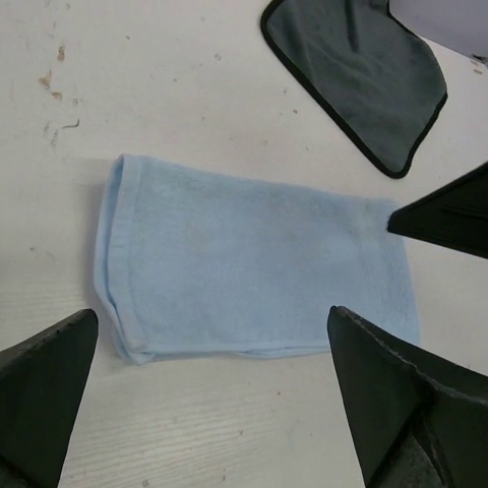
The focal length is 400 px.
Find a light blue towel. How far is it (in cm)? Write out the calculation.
Pixel: (216, 263)
Edges: (251, 180), (259, 357)
Size in pixels = √((259 − 251)² + (357 − 180)²) = 177 px
True size ≈ 16.8 cm
Distance from the camera = focal length × true size ÷ size in pixels = 400 × 16.8 ÷ 177 = 38.0 cm
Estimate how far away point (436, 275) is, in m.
0.527
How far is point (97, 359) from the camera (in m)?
0.291
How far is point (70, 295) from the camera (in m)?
0.293
